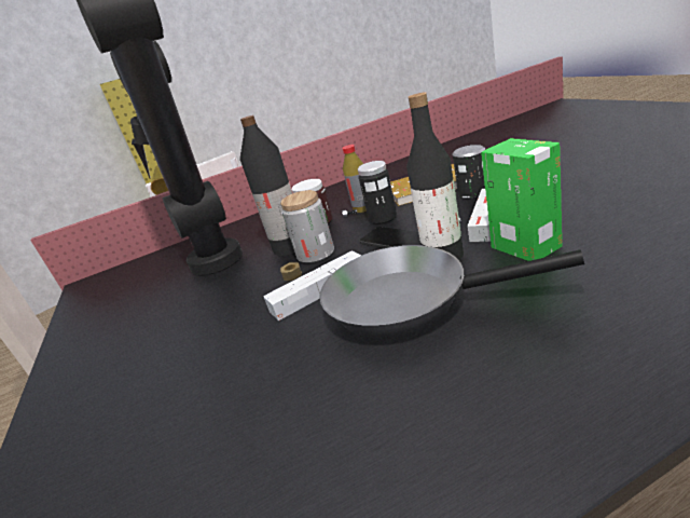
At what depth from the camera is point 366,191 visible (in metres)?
1.025

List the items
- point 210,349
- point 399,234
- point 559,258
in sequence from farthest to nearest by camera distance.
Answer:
1. point 399,234
2. point 210,349
3. point 559,258

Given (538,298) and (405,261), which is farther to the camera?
(405,261)

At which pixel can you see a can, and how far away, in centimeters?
(469,171), 102.2 centimeters

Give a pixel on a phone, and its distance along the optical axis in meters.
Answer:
(390,237), 0.960 meters

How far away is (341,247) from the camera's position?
39.29 inches

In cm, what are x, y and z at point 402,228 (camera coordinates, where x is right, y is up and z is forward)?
(13.1, 7.0, 100.8)

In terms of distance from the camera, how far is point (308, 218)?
2.996 ft

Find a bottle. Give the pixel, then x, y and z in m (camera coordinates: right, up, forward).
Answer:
(352, 178), at (0.018, 0.202, 1.115)

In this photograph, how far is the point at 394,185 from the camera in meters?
1.214

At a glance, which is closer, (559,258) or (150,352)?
(559,258)

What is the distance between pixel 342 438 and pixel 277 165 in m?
0.613

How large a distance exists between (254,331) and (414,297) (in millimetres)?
285

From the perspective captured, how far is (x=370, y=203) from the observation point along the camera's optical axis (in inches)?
40.74

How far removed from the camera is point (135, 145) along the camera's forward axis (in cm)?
123.8

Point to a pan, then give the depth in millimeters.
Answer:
(413, 287), 774 millimeters

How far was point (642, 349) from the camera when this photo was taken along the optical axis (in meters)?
0.538

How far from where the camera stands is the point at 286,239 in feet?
3.336

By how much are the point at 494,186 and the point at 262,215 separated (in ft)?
1.657

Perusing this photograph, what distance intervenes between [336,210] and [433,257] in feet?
1.548

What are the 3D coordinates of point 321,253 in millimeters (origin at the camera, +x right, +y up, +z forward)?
(-50, 13, 952)
